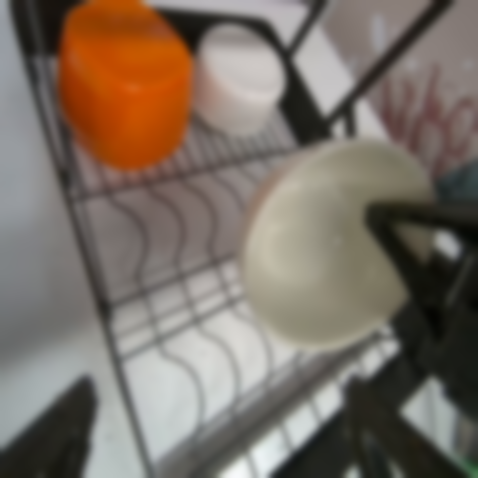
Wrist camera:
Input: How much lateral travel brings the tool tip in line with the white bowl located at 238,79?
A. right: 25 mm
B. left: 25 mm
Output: A. right: 25 mm
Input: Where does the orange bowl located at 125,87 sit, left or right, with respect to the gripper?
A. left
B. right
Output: A. left
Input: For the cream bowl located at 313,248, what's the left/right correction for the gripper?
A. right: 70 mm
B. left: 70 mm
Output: A. right: 70 mm
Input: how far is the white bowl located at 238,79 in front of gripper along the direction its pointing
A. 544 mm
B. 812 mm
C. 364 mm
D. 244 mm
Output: D. 244 mm
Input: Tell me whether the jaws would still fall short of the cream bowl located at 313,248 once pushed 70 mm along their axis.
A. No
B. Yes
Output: B. Yes
